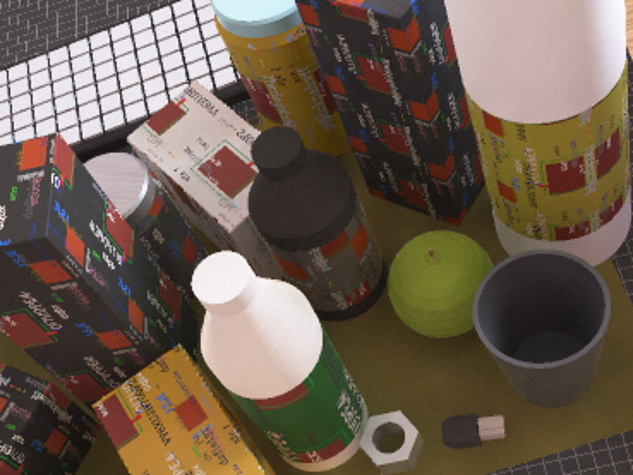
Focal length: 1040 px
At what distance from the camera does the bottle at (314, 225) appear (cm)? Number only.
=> 61.0
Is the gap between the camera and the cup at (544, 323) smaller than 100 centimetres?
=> yes
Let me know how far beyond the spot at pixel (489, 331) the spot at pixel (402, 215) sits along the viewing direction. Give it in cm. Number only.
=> 12.9
